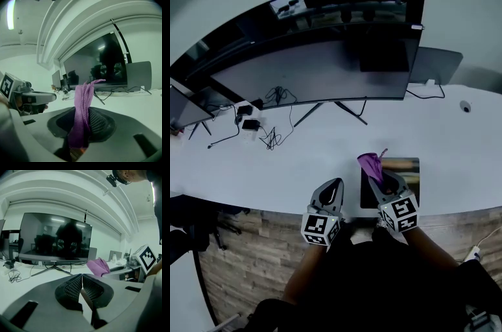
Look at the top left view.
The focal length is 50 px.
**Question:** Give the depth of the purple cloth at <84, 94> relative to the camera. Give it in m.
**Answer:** Somewhere near 0.096m.

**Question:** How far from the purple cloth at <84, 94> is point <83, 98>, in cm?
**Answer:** 0.9cm

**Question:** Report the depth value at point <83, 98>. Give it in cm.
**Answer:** I'd estimate 9.2cm.

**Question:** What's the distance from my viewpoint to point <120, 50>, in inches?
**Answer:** Its depth is about 7.6in.

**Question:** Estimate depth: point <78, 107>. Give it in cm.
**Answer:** It's 9.2cm away.

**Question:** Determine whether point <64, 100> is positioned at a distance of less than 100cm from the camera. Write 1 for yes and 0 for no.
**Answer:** 1

